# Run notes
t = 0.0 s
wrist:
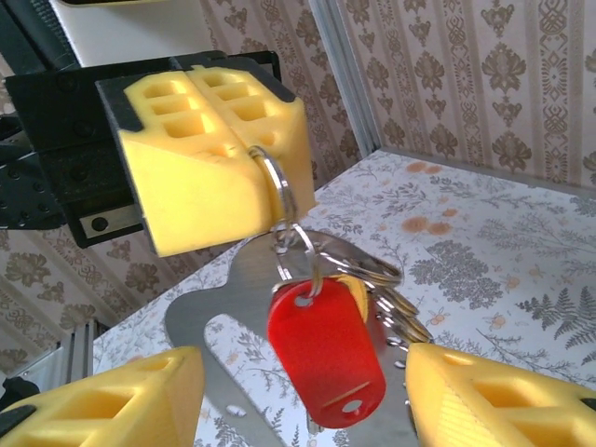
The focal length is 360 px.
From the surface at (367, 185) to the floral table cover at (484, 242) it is 28.5cm.
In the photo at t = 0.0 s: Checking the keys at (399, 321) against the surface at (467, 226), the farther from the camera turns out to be the surface at (467, 226).
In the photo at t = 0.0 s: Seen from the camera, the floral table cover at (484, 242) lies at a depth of 48.7cm.
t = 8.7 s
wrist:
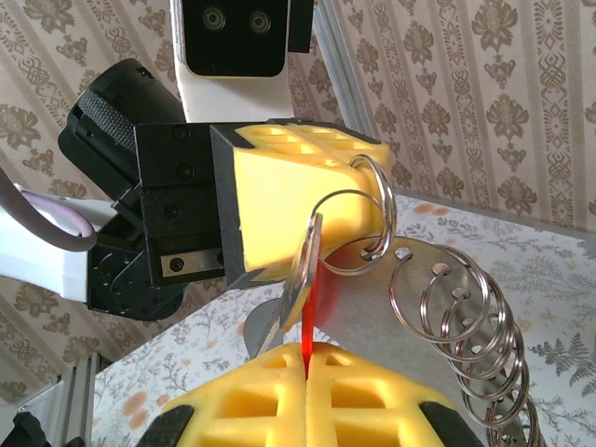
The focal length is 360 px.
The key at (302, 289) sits 8.0cm from the camera.
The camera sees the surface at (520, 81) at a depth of 50.5cm.
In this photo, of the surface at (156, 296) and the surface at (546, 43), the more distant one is the surface at (546, 43).
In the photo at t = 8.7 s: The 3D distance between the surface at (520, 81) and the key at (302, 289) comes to 56.7cm.
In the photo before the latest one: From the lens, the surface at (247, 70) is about 12.0cm away.
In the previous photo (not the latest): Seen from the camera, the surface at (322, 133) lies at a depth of 84.9cm.
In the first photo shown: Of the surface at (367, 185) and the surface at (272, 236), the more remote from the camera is the surface at (367, 185).
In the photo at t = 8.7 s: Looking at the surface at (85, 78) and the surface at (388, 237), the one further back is the surface at (85, 78).
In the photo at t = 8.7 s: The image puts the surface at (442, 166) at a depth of 72.1cm.
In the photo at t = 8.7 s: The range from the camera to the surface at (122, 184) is 21.8cm.
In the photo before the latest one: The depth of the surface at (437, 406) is 7.5cm.
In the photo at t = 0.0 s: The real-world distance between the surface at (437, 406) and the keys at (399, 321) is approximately 2.0cm.
